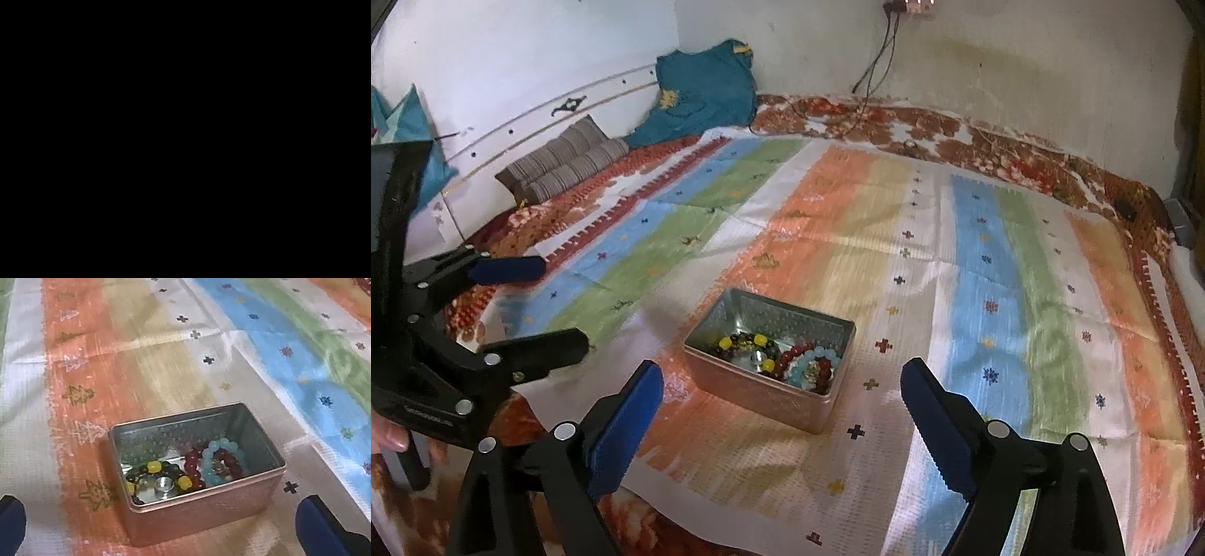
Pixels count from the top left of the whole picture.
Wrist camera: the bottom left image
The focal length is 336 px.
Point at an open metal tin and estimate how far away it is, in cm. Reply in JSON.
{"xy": [207, 510], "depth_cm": 27.1}
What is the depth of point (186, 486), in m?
0.322
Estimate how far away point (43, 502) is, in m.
0.302
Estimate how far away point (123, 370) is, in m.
0.461
